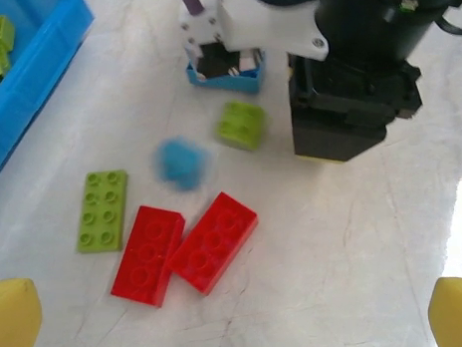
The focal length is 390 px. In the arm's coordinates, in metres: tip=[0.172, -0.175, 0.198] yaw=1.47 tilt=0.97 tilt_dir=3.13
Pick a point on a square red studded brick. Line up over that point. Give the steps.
Square red studded brick: at (142, 275)
Where the gripper would land: (268, 343)
Error right in the picture ≈ -0.082 m
Error up in the picture ≈ 0.041 m
Picture right, in the arm's axes = (cos(yaw), sin(yaw)) = (cos(1.47), sin(1.47)) = (0.101, 0.995)
Picture up, in the arm's axes = (-sin(yaw), cos(yaw)) = (-0.995, 0.101)
Move = error right · picture right + error up · picture up = -0.082 · (0.101, 0.995) + 0.041 · (-0.995, 0.101) = (-0.049, -0.077) m
New position = tip + move = (0.172, -0.175) + (-0.049, -0.077) = (0.123, -0.252) m
Length of the move = √((-0.049)² + (-0.077)²) = 0.091 m
Lined up already (within 0.02 m)? 0.091 ≥ 0.02, so no
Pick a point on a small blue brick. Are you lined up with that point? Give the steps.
Small blue brick: at (182, 160)
Where the gripper would land: (268, 343)
Error right in the picture ≈ -0.058 m
Error up in the picture ≈ 0.127 m
Picture right, in the arm's axes = (cos(yaw), sin(yaw)) = (cos(1.47), sin(1.47)) = (0.101, 0.995)
Picture up, in the arm's axes = (-sin(yaw), cos(yaw)) = (-0.995, 0.101)
Move = error right · picture right + error up · picture up = -0.058 · (0.101, 0.995) + 0.127 · (-0.995, 0.101) = (-0.132, -0.045) m
New position = tip + move = (0.172, -0.175) + (-0.132, -0.045) = (0.040, -0.220) m
Length of the move = √((-0.132)² + (-0.045)²) = 0.139 m
Lined up (within 0.02 m)? 0.139 ≥ 0.02, so no
